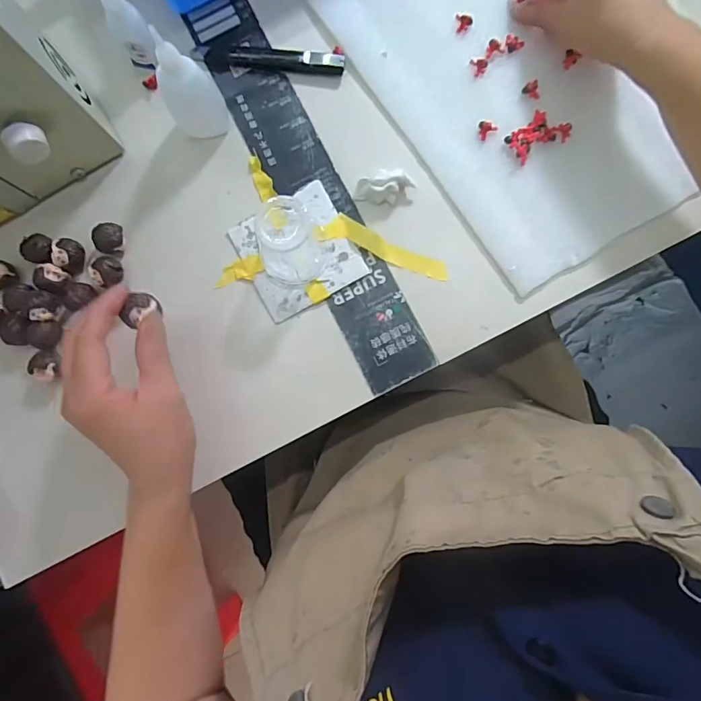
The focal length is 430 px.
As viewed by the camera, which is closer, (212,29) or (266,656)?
(266,656)

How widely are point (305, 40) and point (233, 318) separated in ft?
0.83

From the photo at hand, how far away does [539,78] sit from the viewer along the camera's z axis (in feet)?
1.20

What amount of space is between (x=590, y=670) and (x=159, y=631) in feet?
0.86

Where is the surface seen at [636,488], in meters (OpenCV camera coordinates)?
(0.132, 0.064, 0.201)

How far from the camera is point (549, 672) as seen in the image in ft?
0.55

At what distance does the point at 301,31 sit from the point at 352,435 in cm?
38.0

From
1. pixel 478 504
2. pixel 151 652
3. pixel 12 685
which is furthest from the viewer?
pixel 12 685

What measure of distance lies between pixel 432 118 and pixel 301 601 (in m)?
0.37

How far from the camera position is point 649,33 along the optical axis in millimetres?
287

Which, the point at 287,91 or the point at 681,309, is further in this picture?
the point at 681,309

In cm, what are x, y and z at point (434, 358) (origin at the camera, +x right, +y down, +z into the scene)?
(6.9, 0.6, 35.7)

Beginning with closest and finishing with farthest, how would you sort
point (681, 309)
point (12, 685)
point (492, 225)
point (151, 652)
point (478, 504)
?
1. point (478, 504)
2. point (151, 652)
3. point (492, 225)
4. point (12, 685)
5. point (681, 309)

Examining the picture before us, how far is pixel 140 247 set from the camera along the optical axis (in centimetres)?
37.1

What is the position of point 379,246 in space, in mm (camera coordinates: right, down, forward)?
(25, -88, 365)

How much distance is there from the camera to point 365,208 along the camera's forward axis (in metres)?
0.37

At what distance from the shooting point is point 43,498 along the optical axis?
36.7 cm

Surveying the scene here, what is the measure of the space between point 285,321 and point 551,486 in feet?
0.77

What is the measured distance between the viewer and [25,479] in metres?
0.36

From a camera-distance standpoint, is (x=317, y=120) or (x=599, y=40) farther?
(x=317, y=120)

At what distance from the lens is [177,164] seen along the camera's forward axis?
37.7 cm

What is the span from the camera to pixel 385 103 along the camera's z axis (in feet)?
1.22

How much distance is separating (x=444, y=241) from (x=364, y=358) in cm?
11.9
